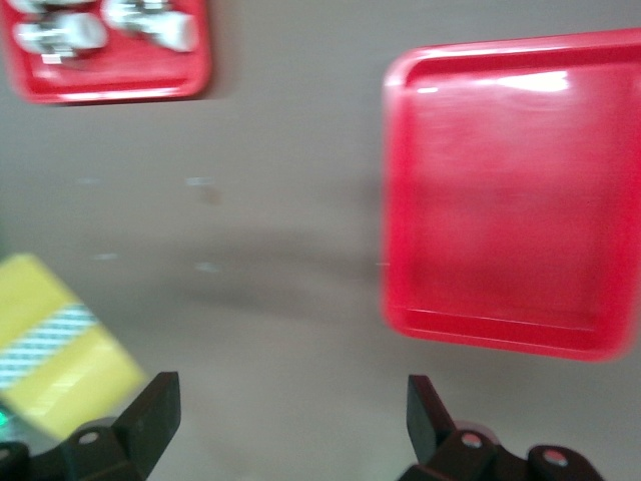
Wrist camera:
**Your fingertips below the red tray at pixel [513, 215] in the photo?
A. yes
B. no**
A

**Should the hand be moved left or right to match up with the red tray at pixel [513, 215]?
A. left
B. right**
B

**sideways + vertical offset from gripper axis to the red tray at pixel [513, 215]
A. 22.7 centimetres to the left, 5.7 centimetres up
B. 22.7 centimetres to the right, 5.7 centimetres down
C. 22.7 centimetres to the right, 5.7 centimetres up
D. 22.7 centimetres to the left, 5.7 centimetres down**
C

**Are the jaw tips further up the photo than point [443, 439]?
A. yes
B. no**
A

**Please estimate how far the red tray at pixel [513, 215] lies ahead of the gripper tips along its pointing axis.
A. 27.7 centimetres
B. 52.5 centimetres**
A

